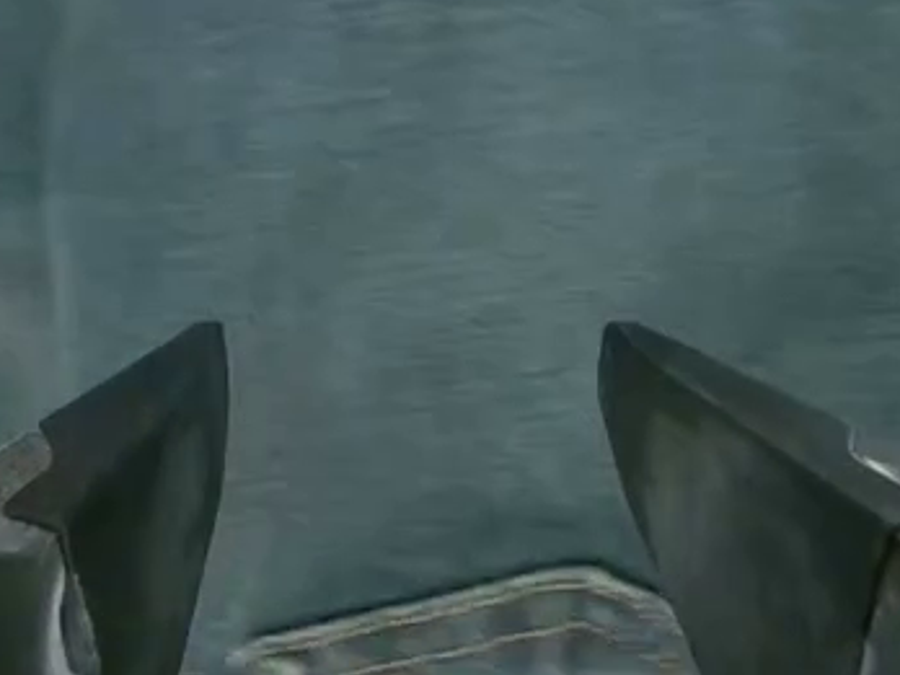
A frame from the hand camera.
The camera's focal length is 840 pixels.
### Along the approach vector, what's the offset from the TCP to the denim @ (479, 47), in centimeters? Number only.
9.5

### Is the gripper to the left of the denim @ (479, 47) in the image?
yes

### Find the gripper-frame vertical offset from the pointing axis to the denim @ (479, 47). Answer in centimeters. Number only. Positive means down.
-2.7

